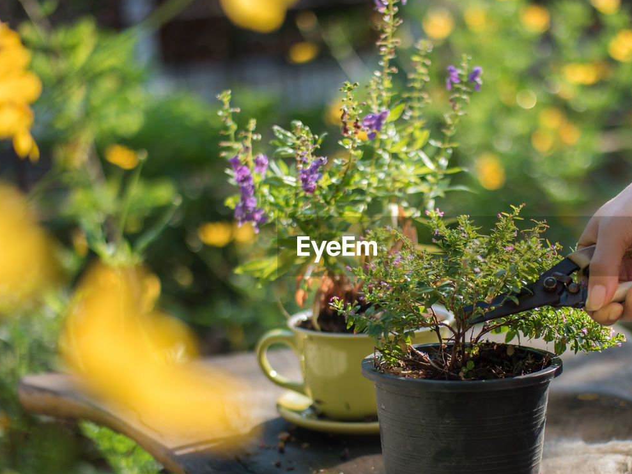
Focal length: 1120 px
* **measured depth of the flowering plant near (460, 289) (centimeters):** 77.6
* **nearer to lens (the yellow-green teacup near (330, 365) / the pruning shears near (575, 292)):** pruning shears
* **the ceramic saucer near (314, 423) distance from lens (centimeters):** 96.5
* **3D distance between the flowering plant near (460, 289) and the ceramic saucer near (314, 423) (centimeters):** 25.3
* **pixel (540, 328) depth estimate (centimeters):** 80.7
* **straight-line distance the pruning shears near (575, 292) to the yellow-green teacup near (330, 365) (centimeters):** 25.3
